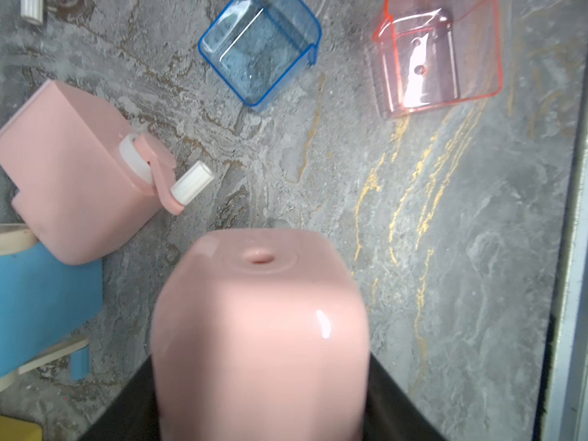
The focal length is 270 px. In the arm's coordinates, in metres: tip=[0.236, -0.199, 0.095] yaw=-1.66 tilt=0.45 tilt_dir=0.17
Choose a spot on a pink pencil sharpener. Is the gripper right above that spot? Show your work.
Pink pencil sharpener: pixel (259, 335)
Where the gripper would land: (263, 348)
Error right in the picture ~ 0.004 m
Error up in the picture ~ 0.022 m
Picture right, in the arm's axes = (cos(yaw), sin(yaw)) = (cos(-1.66), sin(-1.66)) = (-0.089, -0.996)
Picture up, in the arm's axes = (-sin(yaw), cos(yaw)) = (0.996, -0.089)
Move = error right * picture right + error up * picture up = 0.004 * (-0.089, -0.996) + 0.022 * (0.996, -0.089) = (0.022, -0.006) m
New position = tip + move = (0.236, -0.199) + (0.022, -0.006) = (0.258, -0.205) m
Length of the move = sqrt(0.022**2 + (-0.006)**2) = 0.023 m
Lined up (within 0.02 m)? 0.023 >= 0.02, so no
